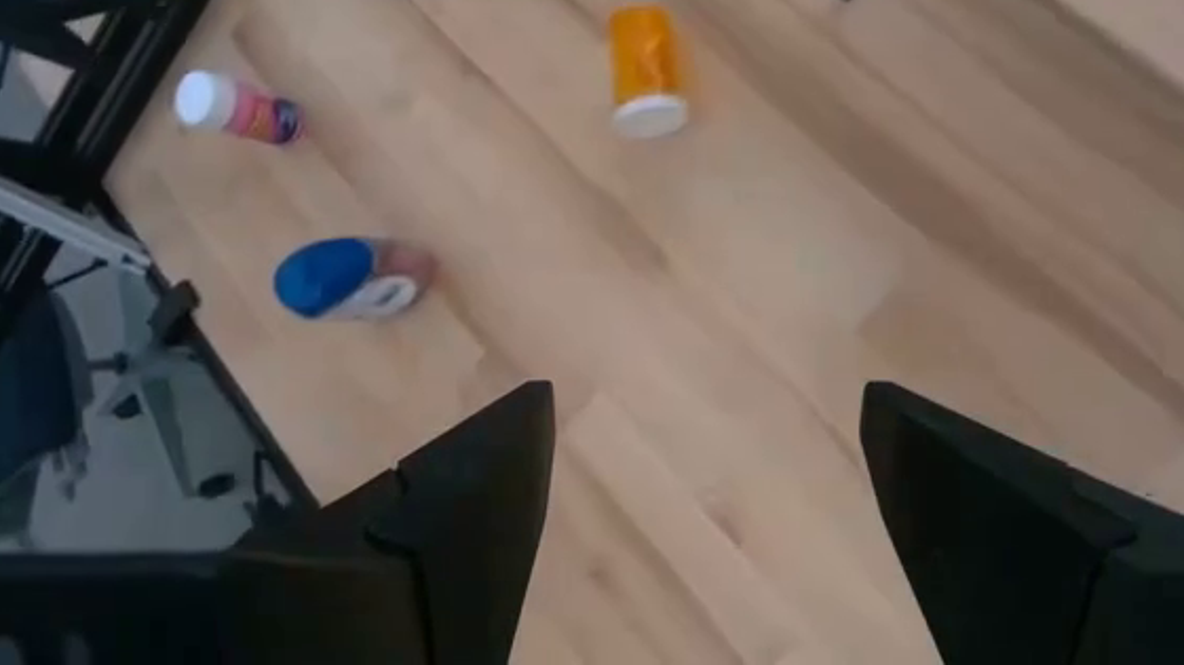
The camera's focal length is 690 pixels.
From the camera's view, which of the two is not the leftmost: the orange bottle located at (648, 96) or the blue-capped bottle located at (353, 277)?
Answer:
the orange bottle
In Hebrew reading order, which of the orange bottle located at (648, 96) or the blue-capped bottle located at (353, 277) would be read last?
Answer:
the blue-capped bottle
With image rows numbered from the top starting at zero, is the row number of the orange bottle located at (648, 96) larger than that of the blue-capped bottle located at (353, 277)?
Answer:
no
